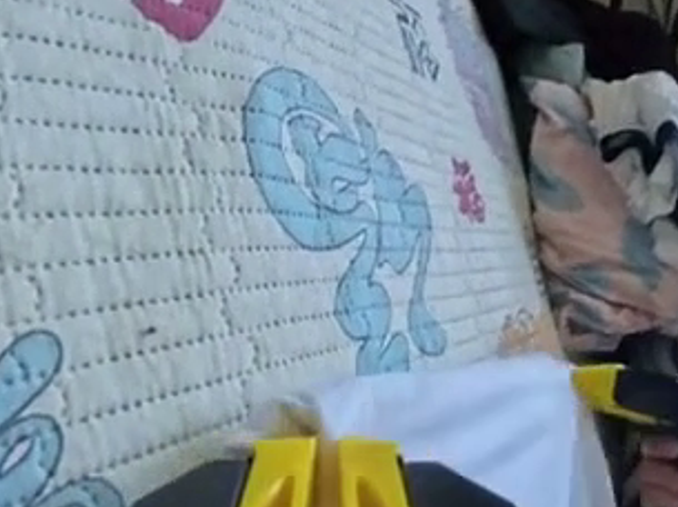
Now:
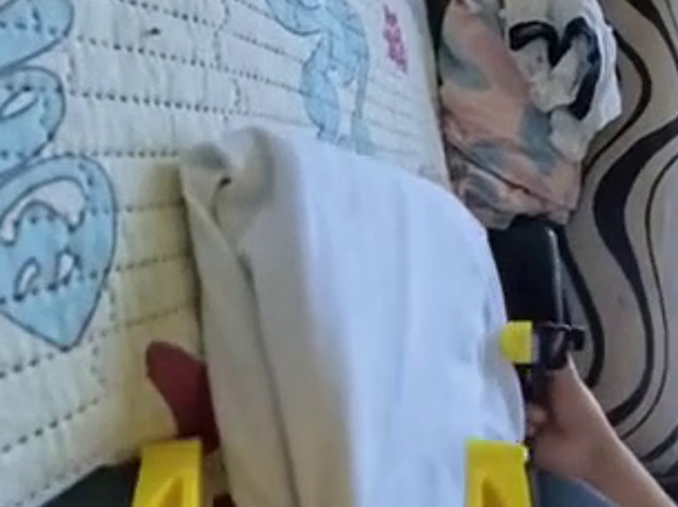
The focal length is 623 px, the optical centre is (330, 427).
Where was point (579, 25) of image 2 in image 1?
[669, 128]
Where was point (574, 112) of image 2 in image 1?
[675, 220]
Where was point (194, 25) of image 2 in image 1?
[199, 301]
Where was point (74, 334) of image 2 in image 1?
out of view
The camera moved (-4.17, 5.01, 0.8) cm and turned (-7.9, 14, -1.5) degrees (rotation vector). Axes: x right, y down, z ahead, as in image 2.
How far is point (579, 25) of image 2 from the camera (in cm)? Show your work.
In image 1: (669, 128)
Lens distortion: too large to triangulate
Depth ≈ 49.4 cm
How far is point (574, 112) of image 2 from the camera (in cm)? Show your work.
In image 1: (675, 220)
Lens distortion: too large to triangulate
Depth ≈ 55.0 cm
